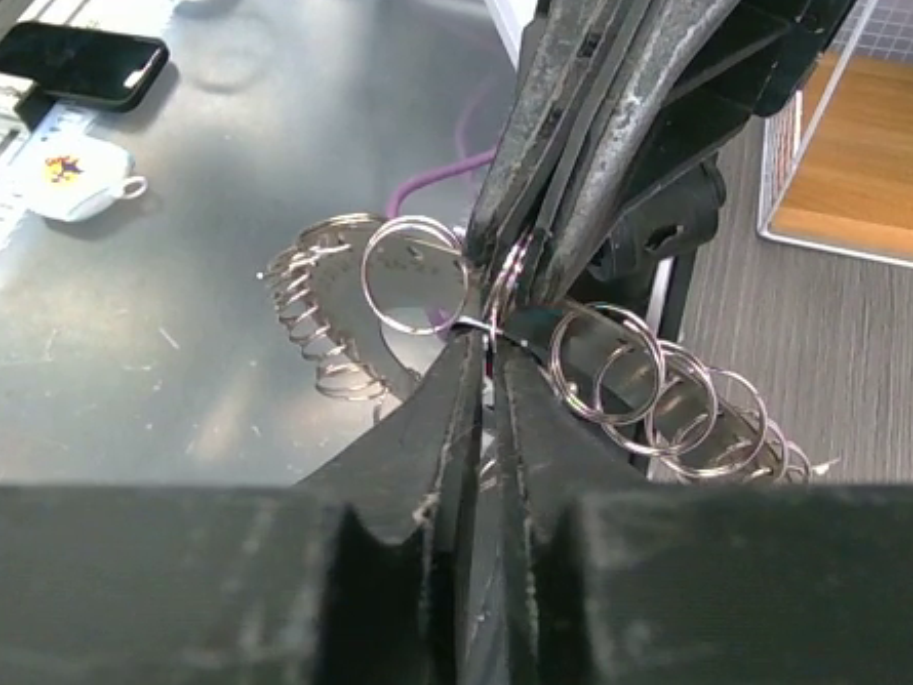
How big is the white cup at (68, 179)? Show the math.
Physical size ≈ 7.6 cm
Edges: (25, 198), (129, 153)
Size in the image = sqrt((129 - 25)^2 + (198 - 153)^2) = 113 px
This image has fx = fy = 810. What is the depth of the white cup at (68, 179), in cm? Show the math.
Distance from the camera = focal length * physical size / size in the image = 810 * 7.6 / 113 = 54.5 cm
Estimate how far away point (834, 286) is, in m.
0.548
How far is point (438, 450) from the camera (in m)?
0.093
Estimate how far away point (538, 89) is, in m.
0.128
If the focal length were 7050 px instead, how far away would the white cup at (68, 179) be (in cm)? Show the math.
Distance from the camera = focal length * physical size / size in the image = 7050 * 7.6 / 113 = 474.2 cm
